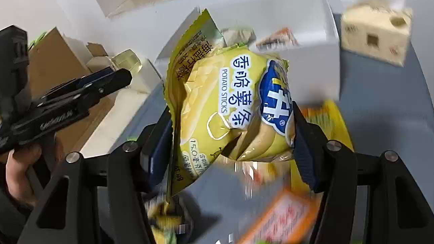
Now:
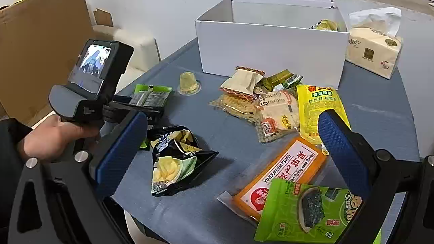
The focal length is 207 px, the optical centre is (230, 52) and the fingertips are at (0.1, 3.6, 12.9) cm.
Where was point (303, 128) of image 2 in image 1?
[294, 172]
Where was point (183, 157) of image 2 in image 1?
[163, 233]
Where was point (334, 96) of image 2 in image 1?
[333, 117]
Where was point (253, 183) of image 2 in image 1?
out of view
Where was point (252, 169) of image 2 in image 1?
[239, 229]
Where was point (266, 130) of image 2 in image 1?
[250, 182]
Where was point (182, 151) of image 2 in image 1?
[160, 226]
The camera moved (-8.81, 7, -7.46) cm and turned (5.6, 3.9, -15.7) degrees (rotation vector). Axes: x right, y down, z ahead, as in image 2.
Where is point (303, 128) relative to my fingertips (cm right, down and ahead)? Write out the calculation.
In image 1: (294, 172)
Lens distortion: too large to triangulate
Depth: about 28.0 cm
Right of the camera: about 10.9 cm
Down from the camera: about 11.3 cm
From the fingertips = (right, down, depth) - fingertips = (10.9, 11.3, 28.0) - (0.1, 3.6, 12.9) = (10.8, 7.7, 15.1) cm
Between the fingers? no
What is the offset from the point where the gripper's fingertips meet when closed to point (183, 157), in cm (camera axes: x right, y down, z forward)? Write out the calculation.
In image 1: (163, 233)
Lens distortion: too large to triangulate
Depth: about 20.4 cm
Right of the camera: about -5.2 cm
Down from the camera: about 11.7 cm
From the fingertips = (right, down, depth) - fingertips = (-5.2, 11.7, 20.4) - (0.1, 3.6, 12.9) = (-5.3, 8.1, 7.5) cm
Between the fingers? no
